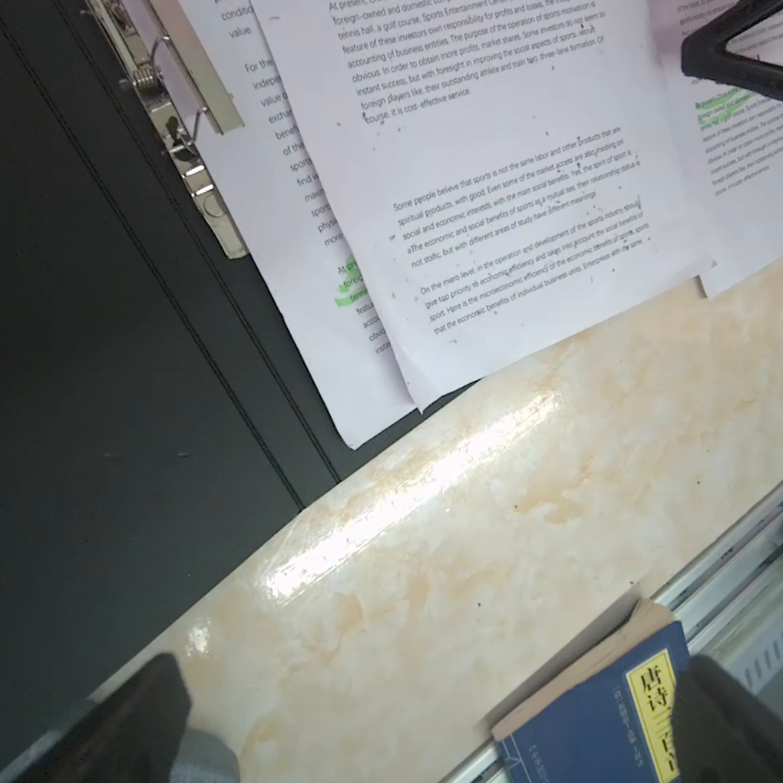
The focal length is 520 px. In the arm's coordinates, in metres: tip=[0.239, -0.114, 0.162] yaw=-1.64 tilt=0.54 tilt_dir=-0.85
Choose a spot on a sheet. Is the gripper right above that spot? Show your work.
Sheet: at (464, 50)
Spot straight below the gripper: (289, 480)
Gap right in the image ~ 0.088 m
Gap up in the image ~ 0.190 m
Image right, in the arm's axes = (cos(yaw), sin(yaw)) = (cos(-1.64), sin(-1.64)) = (-0.069, -0.998)
Image up, in the arm's axes = (-sin(yaw), cos(yaw)) = (0.998, -0.069)
Move = gap right * image right + gap up * image up = 0.088 * (-0.069, -0.998) + 0.190 * (0.998, -0.069) = (0.184, -0.101) m
New position = tip + move = (0.239, -0.114) + (0.184, -0.101) = (0.423, -0.215) m
Length of the move = sqrt(0.184**2 + (-0.101)**2) = 0.210 m
Lined up (within 0.02 m)? 0.210 >= 0.02, so no
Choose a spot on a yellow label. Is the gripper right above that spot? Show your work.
Yellow label: at (653, 680)
Spot straight below the gripper: (289, 480)
Gap right in the image ~ 0.211 m
Gap up in the image ~ -0.135 m
Image right, in the arm's axes = (cos(yaw), sin(yaw)) = (cos(-1.64), sin(-1.64)) = (-0.069, -0.998)
Image up, in the arm's axes = (-sin(yaw), cos(yaw)) = (0.998, -0.069)
Move = gap right * image right + gap up * image up = 0.211 * (-0.069, -0.998) + (-0.135) * (0.998, -0.069) = (-0.149, -0.201) m
New position = tip + move = (0.239, -0.114) + (-0.149, -0.201) = (0.090, -0.315) m
Length of the move = sqrt((-0.149)**2 + (-0.201)**2) = 0.250 m
Lined up (within 0.02 m)? 0.250 >= 0.02, so no
